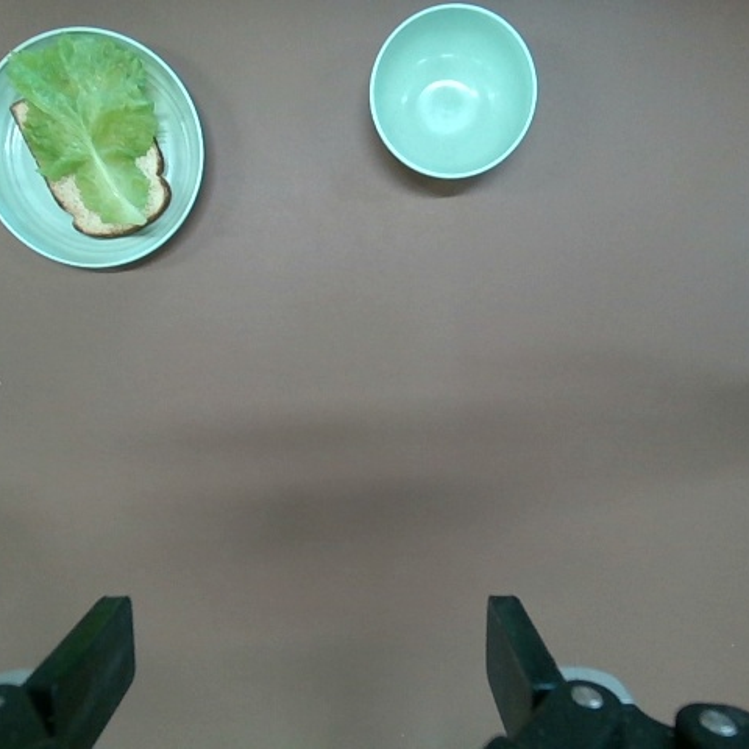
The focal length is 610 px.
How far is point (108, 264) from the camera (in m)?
0.538
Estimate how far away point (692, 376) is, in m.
0.576
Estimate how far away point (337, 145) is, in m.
0.545
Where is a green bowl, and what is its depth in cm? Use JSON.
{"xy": [454, 86], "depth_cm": 52.5}
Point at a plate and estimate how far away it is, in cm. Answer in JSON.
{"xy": [21, 198], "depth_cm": 53.7}
